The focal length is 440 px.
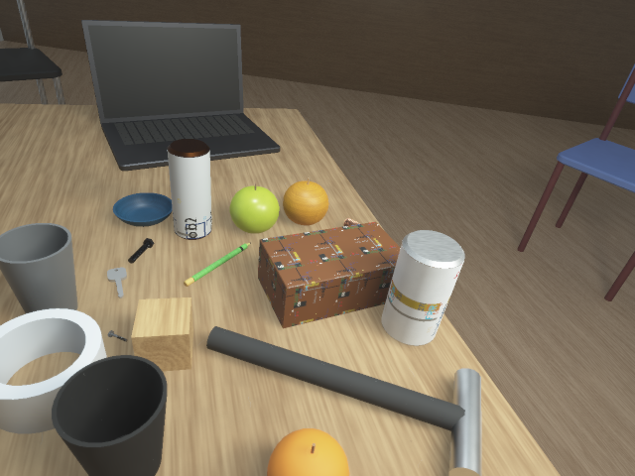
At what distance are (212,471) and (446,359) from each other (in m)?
0.27

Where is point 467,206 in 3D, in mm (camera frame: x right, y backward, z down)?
(771, -2238, -160)

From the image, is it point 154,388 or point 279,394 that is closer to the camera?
point 154,388

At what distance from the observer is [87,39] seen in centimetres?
82.3

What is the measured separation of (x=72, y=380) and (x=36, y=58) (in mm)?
2146

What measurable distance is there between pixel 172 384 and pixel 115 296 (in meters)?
0.15

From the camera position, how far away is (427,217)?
209.7 cm

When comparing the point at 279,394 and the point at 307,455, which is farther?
the point at 279,394

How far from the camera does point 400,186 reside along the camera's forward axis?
7.665 ft

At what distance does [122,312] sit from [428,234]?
35.3 cm

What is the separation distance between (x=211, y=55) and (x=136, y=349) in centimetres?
73.6

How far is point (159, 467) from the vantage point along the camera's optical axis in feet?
1.18

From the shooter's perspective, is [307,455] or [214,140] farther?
[214,140]

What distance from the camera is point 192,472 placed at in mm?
360

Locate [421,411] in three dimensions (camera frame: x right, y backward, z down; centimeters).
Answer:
(9.7, -40.9, 16.2)

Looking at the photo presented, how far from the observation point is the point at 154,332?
0.41 metres

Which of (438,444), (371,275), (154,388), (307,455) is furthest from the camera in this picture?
(371,275)

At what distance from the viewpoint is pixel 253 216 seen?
61.1 cm

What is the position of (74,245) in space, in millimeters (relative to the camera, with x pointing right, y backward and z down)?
(-323, -582, 10)

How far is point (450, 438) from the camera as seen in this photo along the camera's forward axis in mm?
397

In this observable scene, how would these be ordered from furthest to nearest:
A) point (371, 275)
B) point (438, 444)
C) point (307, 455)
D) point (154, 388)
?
point (371, 275) → point (438, 444) → point (154, 388) → point (307, 455)

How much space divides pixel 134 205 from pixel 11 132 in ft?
1.27

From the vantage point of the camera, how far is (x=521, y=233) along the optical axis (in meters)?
2.08
